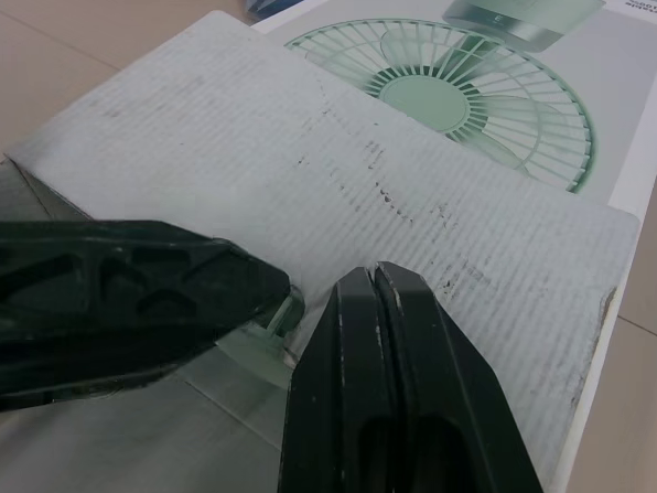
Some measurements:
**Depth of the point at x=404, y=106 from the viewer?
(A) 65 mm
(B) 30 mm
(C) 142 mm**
(C)

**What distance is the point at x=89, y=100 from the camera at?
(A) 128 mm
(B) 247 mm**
(A)

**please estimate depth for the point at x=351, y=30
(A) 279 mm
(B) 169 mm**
(B)

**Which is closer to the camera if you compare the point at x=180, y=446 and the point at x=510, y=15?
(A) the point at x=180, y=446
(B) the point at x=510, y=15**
(A)

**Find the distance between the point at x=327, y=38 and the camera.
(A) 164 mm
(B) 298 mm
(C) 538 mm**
(A)

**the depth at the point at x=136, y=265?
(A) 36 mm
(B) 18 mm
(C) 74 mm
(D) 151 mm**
(C)

